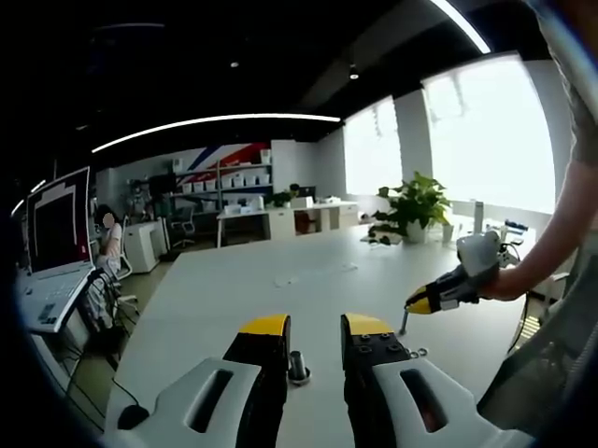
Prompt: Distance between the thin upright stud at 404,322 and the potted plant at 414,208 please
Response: 2.2 ft.

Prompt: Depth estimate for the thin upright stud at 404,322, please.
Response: 1.0 ft.

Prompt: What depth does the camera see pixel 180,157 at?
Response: 14.0 ft.

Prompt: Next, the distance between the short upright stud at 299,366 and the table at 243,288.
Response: 1.3 ft.

